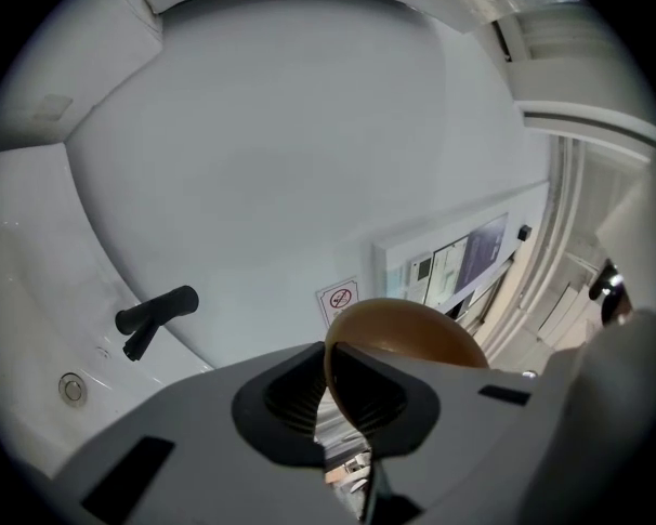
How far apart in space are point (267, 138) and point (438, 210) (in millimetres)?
476

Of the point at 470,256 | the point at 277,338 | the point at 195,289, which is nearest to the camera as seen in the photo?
the point at 195,289

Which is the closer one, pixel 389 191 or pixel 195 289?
pixel 195 289

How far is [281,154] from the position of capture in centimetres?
24.1

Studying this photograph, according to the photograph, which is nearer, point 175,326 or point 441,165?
point 175,326

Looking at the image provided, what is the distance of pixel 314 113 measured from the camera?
8.74 inches

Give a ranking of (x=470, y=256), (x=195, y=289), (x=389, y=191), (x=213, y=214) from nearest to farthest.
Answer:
(x=213, y=214), (x=195, y=289), (x=389, y=191), (x=470, y=256)

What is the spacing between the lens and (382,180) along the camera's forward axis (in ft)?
1.072

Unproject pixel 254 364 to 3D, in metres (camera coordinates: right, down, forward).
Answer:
(-0.037, 0.052, 0.071)

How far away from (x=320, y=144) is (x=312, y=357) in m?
0.314

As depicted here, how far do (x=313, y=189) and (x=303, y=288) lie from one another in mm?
220

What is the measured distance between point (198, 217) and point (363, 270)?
0.382m

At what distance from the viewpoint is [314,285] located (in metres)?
0.388

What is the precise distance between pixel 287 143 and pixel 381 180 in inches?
8.13

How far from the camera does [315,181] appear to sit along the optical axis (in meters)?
0.284

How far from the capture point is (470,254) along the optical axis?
527mm

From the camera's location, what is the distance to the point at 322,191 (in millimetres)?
297

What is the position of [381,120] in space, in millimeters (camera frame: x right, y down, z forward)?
(109, -286, 261)

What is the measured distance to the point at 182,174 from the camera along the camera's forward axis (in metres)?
0.193

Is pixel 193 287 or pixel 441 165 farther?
pixel 441 165

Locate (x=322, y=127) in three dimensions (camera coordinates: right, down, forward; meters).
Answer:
(-0.009, -0.238, 0.239)

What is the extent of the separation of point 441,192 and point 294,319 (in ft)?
1.782

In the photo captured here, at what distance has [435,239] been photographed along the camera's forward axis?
40.9 cm
